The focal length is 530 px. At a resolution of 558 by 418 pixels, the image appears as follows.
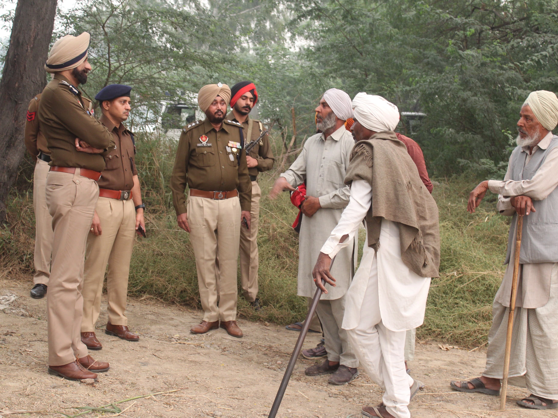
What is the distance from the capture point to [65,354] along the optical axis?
333 centimetres

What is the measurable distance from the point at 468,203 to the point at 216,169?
2133 mm

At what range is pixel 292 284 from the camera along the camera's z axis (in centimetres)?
582

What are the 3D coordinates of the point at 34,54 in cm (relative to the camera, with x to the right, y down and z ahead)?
(-295, -186, 644)

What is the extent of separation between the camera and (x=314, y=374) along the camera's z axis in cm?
400

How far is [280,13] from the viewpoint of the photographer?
55.2 ft

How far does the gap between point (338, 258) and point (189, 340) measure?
1.54 meters

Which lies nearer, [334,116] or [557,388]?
[557,388]

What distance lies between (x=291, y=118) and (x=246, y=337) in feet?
23.1

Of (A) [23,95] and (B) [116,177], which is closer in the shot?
(B) [116,177]

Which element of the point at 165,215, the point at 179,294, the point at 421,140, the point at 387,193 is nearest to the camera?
the point at 387,193

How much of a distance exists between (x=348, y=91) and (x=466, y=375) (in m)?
8.06

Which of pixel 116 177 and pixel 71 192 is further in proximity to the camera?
pixel 116 177

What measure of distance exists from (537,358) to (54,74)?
373 cm

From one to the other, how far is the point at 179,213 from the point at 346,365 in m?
1.96

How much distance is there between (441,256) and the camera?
20.8 ft

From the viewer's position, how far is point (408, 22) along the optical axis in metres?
10.4

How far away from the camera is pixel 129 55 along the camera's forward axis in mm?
7868

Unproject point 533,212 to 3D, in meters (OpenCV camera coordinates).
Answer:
(1.77, 0.02, 3.71)

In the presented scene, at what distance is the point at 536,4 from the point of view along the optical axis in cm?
902

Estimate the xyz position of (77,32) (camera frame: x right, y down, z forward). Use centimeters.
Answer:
(-289, -253, 767)

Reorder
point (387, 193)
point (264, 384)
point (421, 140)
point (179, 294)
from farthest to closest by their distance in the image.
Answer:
1. point (421, 140)
2. point (179, 294)
3. point (264, 384)
4. point (387, 193)

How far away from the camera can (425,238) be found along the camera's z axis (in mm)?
3158
